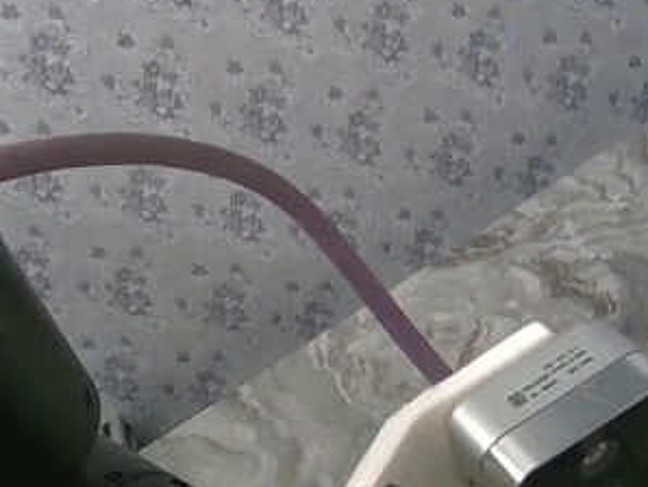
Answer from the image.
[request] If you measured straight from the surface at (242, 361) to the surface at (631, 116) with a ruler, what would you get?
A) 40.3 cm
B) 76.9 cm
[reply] A
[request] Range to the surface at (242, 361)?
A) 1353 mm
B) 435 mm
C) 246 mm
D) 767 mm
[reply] D
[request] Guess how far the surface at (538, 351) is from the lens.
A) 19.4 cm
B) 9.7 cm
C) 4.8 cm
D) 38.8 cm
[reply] A
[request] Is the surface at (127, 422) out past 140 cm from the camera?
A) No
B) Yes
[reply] A
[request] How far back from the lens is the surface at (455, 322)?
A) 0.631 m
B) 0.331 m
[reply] A
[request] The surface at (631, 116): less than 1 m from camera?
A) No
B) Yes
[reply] B
